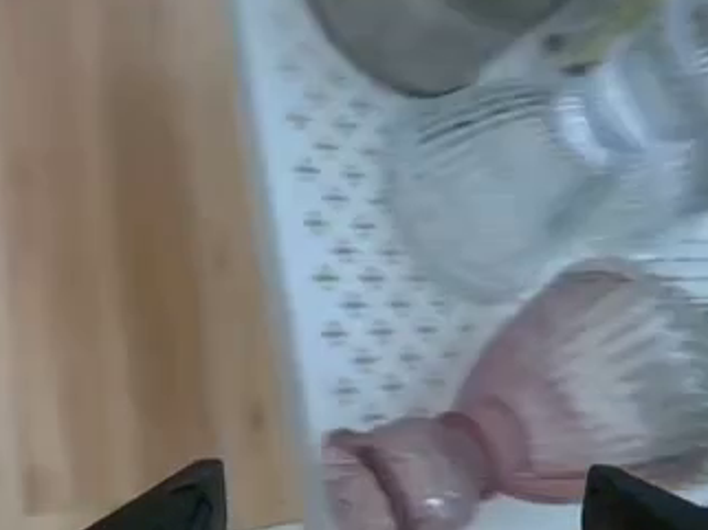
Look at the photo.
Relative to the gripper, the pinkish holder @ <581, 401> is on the right.
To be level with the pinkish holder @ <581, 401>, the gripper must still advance 5 cm.
